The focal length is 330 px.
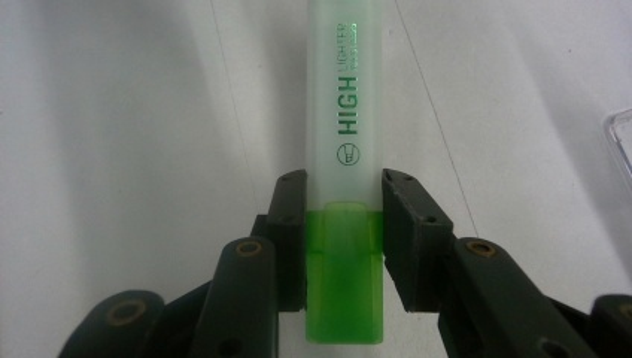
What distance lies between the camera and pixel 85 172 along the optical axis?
0.14 meters

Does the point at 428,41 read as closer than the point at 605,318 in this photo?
No

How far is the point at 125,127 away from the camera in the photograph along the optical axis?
143 mm

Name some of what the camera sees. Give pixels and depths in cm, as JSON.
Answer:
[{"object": "pale green highlighter", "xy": [343, 134], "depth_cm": 8.4}]

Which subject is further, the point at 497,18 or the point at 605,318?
the point at 497,18

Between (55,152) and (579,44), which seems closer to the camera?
(55,152)

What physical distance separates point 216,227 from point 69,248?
0.06 m

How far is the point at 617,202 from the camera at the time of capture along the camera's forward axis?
151mm

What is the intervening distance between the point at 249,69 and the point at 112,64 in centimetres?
6.2

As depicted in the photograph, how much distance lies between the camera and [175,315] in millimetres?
61

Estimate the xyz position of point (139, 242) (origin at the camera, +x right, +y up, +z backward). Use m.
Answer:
(-0.073, -0.027, -0.134)

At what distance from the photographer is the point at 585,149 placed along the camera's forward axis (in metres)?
0.15

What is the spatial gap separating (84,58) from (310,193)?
0.14 meters

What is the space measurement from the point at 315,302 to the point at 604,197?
15.4 centimetres

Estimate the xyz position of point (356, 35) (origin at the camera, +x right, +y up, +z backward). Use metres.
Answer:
(0.011, 0.038, -0.087)

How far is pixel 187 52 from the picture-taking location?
0.499 feet

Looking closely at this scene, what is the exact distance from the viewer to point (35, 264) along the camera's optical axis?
130 mm

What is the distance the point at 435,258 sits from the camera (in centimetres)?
7.2
